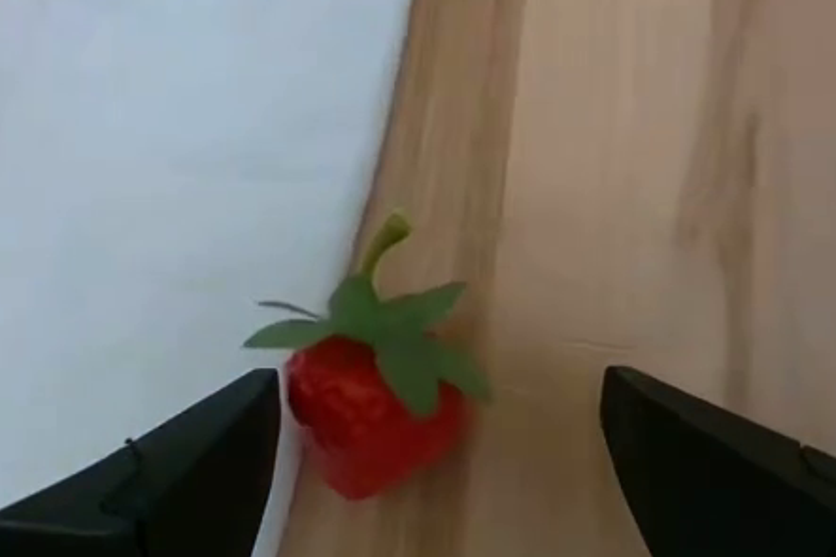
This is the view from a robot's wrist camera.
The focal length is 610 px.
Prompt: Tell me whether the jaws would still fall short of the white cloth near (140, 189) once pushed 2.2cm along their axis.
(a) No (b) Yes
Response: b

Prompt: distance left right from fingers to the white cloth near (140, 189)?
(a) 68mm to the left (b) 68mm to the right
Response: a

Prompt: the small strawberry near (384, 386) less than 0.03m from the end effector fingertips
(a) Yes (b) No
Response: a

